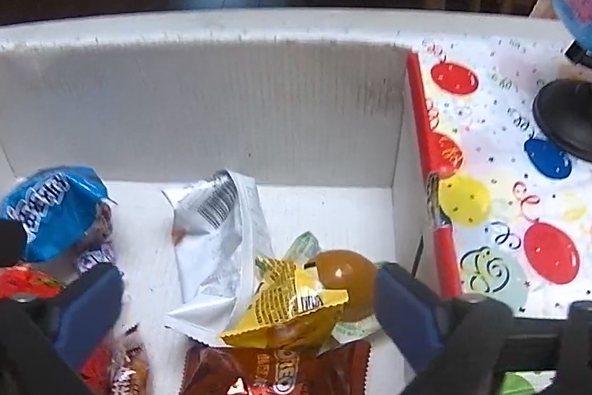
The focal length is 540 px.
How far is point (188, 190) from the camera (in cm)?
30.8
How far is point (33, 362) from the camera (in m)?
0.070
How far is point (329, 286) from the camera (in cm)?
24.9
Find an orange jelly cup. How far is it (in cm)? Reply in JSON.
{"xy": [348, 276], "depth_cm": 25.8}
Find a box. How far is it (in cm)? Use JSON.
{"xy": [188, 103], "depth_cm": 32.1}
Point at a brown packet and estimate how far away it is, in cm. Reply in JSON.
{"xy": [276, 377], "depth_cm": 20.4}
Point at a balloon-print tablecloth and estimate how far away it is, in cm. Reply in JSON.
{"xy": [587, 233], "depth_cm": 30.3}
